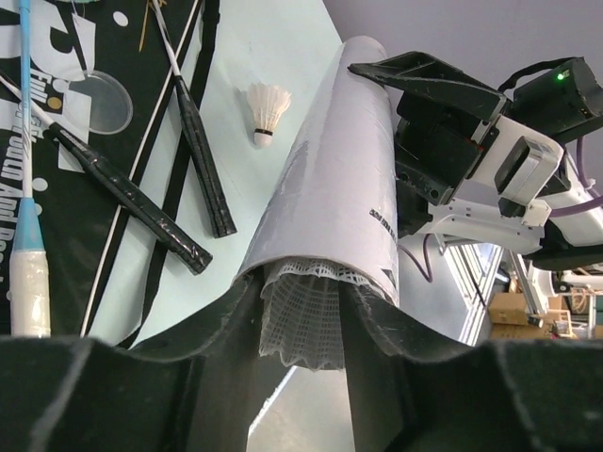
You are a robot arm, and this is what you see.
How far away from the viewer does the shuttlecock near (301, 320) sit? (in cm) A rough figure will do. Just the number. 16
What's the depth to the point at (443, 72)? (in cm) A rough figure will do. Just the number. 32
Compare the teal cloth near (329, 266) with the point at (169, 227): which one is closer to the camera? Not visible.
